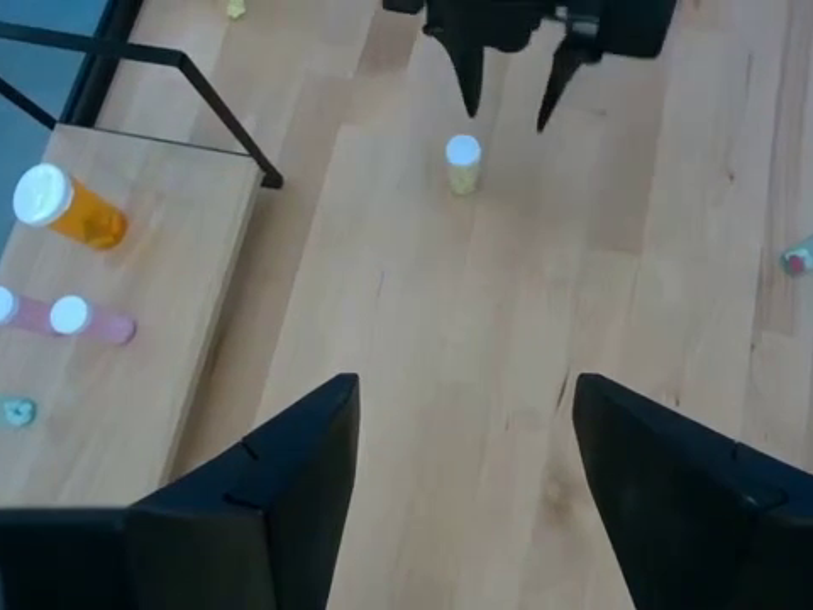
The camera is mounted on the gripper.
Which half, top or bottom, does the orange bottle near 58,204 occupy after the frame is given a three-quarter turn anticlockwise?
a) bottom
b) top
b
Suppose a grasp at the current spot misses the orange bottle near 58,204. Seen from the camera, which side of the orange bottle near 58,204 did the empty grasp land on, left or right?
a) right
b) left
a
